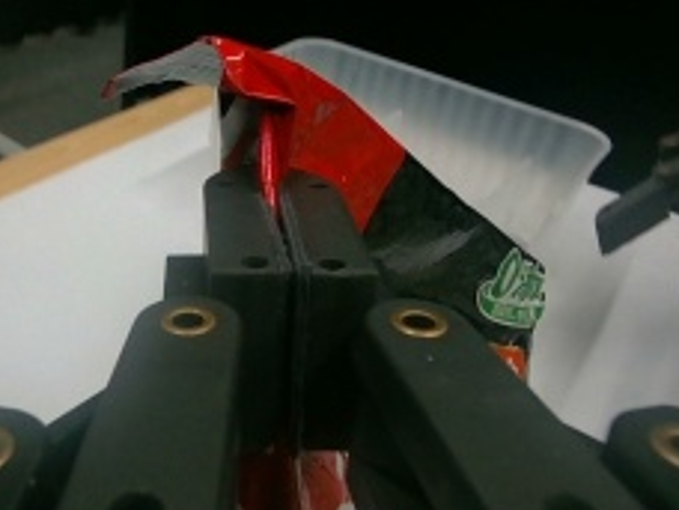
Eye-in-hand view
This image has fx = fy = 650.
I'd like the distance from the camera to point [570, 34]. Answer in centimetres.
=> 96 centimetres
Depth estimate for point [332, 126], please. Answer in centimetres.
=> 12 centimetres
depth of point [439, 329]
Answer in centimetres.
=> 8 centimetres
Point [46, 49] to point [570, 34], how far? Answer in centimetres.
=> 205 centimetres
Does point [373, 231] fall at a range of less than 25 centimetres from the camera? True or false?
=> true
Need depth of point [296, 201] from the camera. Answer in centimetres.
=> 10 centimetres
